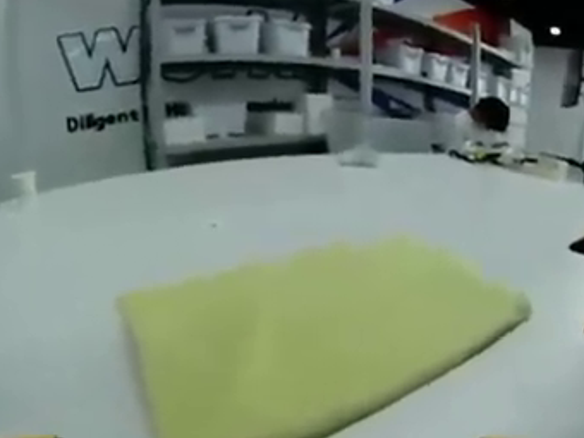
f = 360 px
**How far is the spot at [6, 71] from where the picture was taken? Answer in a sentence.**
The distance between the lens and the spot at [6, 71] is 176.1 centimeters.

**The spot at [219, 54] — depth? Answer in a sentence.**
The spot at [219, 54] has a depth from the camera of 201.5 centimeters.

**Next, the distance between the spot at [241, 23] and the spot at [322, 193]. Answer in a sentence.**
The direct distance between the spot at [241, 23] and the spot at [322, 193] works out to 179.1 centimeters.

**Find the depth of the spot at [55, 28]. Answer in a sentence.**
The spot at [55, 28] sits 194.0 centimeters from the camera.

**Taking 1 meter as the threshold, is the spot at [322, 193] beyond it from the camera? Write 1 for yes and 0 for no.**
0

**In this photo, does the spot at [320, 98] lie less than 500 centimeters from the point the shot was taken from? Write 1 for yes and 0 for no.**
1

